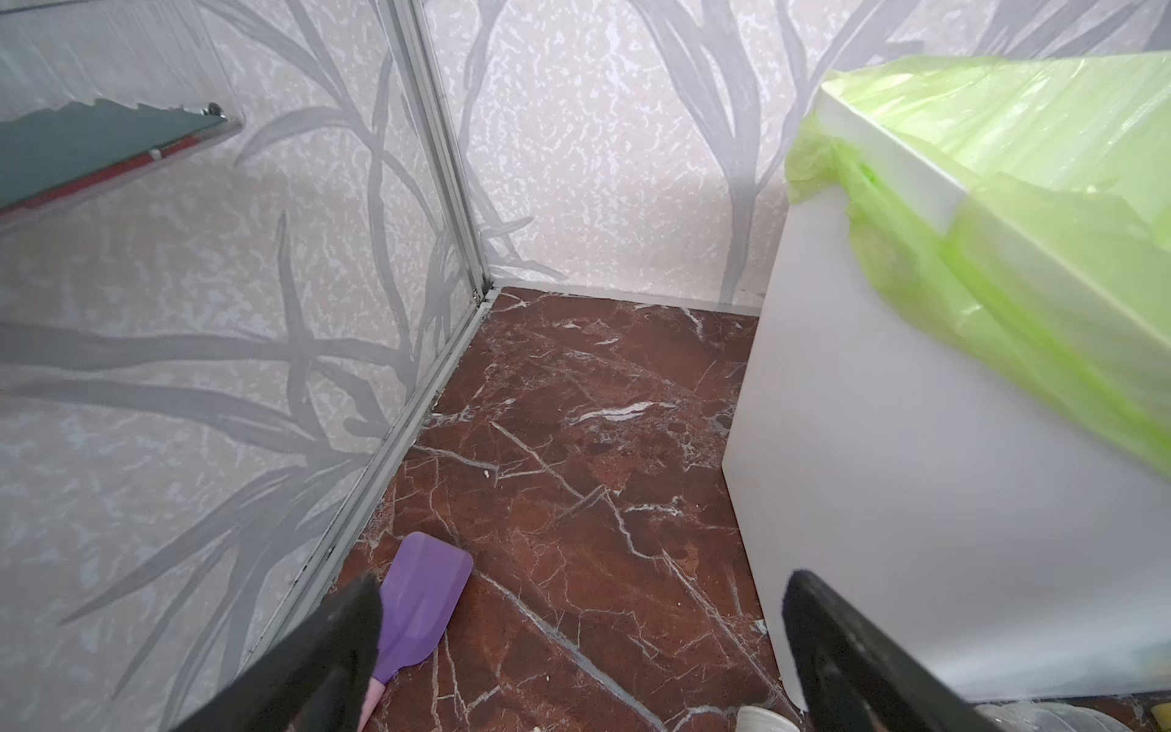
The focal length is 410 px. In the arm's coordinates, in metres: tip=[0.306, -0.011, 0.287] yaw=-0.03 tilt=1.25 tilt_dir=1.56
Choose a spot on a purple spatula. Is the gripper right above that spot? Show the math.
Purple spatula: at (429, 573)
Spot straight below the gripper: below the picture
Gap right in the picture ≈ -0.139 m
Gap up in the picture ≈ 0.100 m
Picture right, in the arm's axes = (cos(yaw), sin(yaw)) = (cos(-0.03), sin(-0.03)) = (1.000, -0.030)
Picture up, in the arm's axes = (-sin(yaw), cos(yaw)) = (0.030, 1.000)
Move = gap right · picture right + gap up · picture up = -0.139 · (1.000, -0.030) + 0.100 · (0.030, 1.000) = (-0.136, 0.104) m
New position = tip + move = (0.306, -0.011) + (-0.136, 0.104) = (0.170, 0.093) m
Length of the move = √((-0.136)² + 0.104²) = 0.171 m
Lined up (within 0.02 m)? 0.171 ≥ 0.02, so no
